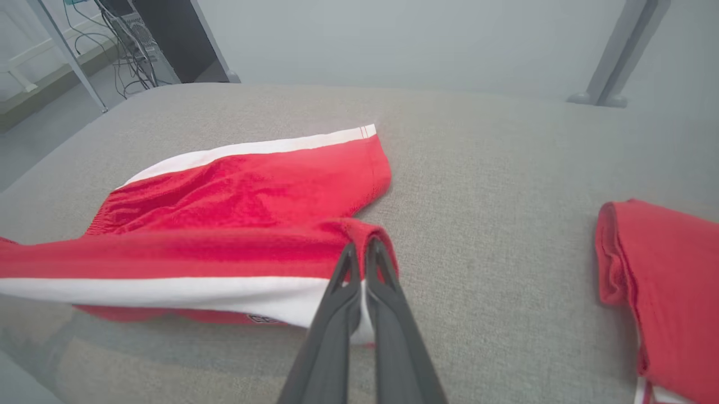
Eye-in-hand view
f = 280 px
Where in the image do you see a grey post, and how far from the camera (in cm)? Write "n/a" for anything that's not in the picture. column 624, row 50, 50 centimetres
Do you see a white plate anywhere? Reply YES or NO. NO
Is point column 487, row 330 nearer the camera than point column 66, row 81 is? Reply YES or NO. YES
